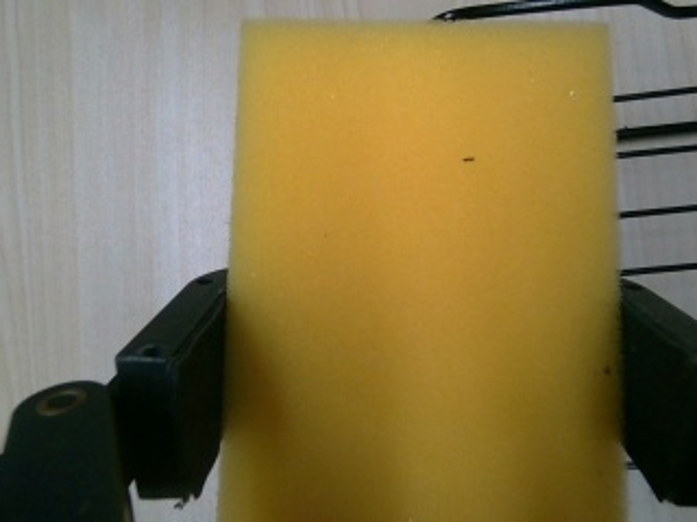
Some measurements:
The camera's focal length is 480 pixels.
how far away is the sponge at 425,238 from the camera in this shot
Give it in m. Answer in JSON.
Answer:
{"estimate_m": 0.08}
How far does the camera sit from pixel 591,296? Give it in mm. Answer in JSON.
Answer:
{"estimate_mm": 81}
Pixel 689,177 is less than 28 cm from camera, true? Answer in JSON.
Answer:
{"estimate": true}
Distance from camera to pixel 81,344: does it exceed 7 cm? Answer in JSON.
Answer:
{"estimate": true}
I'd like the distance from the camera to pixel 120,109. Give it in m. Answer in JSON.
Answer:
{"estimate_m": 0.19}
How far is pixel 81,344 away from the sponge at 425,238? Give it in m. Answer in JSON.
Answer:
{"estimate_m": 0.16}
